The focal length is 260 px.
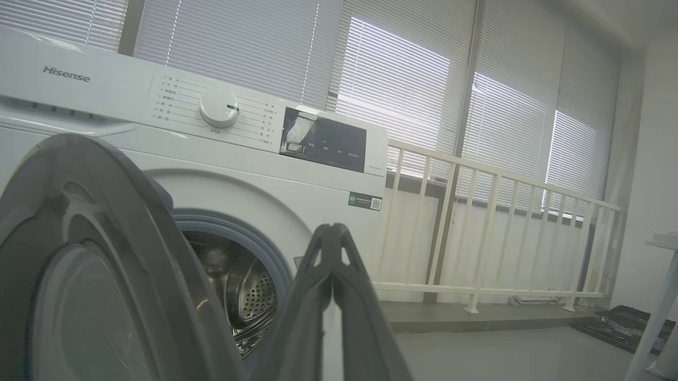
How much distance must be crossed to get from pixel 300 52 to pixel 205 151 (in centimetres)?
97.3

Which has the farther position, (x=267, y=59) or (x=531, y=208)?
(x=531, y=208)

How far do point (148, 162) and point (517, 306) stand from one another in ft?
6.16

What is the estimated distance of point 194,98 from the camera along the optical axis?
1.250ft

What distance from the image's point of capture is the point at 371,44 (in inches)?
50.97

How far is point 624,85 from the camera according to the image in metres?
1.78

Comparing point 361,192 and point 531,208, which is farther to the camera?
point 531,208

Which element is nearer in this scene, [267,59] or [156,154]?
[156,154]

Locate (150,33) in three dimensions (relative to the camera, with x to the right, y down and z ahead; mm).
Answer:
(-752, -602, 1016)

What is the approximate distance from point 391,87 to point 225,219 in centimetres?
116.6

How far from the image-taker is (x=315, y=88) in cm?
121.6

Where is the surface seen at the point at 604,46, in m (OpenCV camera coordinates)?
(1.909, -0.989, 1.768)

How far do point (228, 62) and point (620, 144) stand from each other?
2526 millimetres

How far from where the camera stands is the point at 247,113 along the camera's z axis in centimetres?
40.2

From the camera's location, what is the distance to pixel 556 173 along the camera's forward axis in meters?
1.65

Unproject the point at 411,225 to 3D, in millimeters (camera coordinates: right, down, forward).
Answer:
(341, 197, 1229)

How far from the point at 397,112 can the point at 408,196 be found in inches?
17.19

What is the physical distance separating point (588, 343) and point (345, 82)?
5.941 feet

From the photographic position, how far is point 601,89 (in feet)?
5.80

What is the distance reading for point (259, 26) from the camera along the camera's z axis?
113.2 centimetres

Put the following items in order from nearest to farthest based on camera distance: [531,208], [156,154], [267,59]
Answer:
[156,154], [267,59], [531,208]

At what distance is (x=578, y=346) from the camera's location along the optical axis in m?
1.24

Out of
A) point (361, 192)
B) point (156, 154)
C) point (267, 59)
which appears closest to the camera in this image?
point (156, 154)
